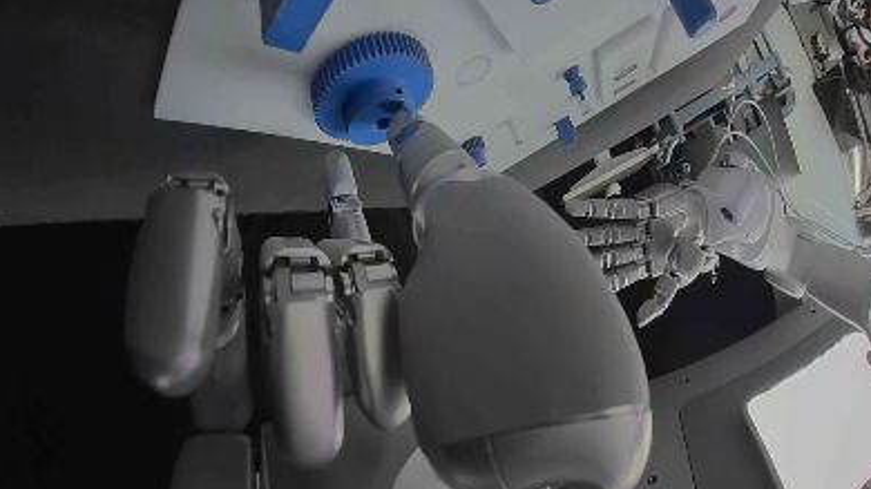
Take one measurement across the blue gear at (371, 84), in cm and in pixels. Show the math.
Real size ~ 5.7 cm
Edge pixels: (321, 129), (420, 42)
Size in the image = sqrt((420 - 321)**2 + (129 - 42)**2) = 132 px
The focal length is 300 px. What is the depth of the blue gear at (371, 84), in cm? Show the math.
Distance = focal length * real size / size in the image = 300 * 5.7 / 132 = 13.0 cm
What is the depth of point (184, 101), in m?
0.101
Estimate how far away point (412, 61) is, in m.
0.124
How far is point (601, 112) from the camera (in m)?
0.347
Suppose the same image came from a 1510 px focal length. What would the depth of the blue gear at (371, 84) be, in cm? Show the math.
Distance = focal length * real size / size in the image = 1510 * 5.7 / 132 = 65.2 cm
